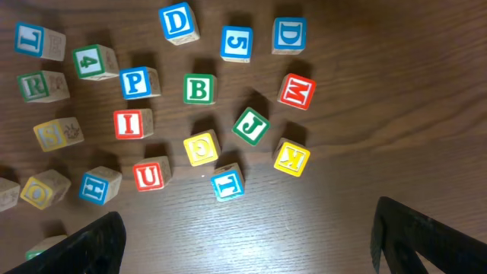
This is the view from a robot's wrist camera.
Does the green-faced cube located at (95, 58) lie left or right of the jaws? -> Left
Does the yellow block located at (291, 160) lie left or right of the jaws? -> Right
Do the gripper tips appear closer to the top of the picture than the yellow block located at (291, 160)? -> No
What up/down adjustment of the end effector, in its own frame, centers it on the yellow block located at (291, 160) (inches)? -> 2.4in down
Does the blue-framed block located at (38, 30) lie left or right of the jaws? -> Left
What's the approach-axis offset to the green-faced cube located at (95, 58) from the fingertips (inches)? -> Around 7.5in
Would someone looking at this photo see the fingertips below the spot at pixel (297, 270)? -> No
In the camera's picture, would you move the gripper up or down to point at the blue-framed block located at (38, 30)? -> Up
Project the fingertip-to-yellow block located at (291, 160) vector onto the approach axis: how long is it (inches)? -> Around 6.1in
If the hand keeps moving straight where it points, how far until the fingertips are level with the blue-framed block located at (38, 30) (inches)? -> Around 7.9in
